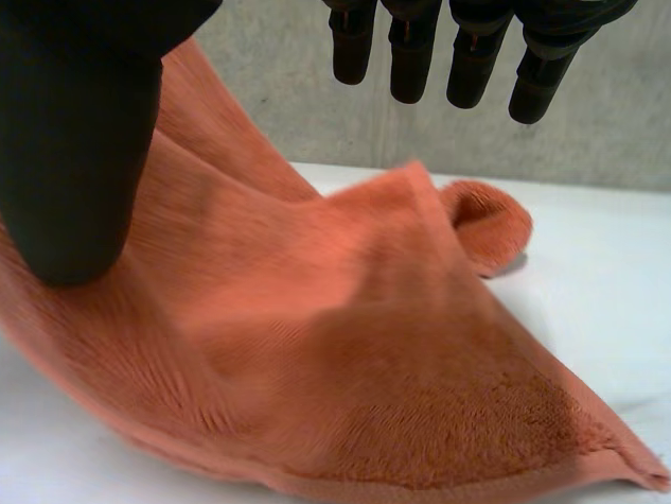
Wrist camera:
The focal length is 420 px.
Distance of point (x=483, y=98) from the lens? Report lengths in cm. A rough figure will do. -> Somewhere near 58 cm.
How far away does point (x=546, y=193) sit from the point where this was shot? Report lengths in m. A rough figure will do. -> Approximately 0.55 m.
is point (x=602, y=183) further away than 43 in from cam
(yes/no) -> no
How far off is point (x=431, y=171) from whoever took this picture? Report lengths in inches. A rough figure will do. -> Maybe 25 in.
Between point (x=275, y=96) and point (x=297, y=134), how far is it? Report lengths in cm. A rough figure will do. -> Around 7 cm, point to point.
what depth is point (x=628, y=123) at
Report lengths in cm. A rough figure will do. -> About 53 cm from the camera.
